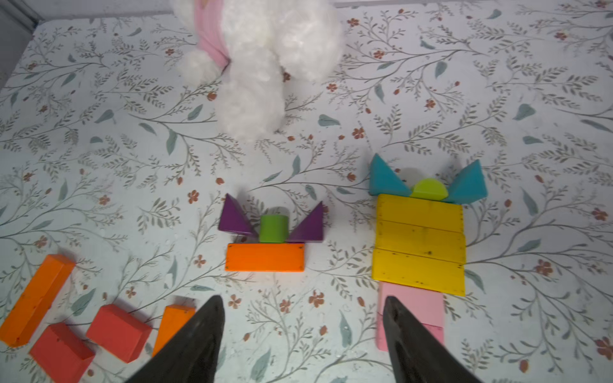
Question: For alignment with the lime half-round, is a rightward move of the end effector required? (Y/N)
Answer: Y

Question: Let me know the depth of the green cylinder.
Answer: Looks like 24.9 centimeters.

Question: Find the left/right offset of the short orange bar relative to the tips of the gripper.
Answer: For the short orange bar: 4.5 centimeters to the left.

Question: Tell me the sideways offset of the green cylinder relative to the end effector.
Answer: Roughly 3.8 centimeters to the left.

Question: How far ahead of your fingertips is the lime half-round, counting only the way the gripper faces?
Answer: 14.7 centimeters more.

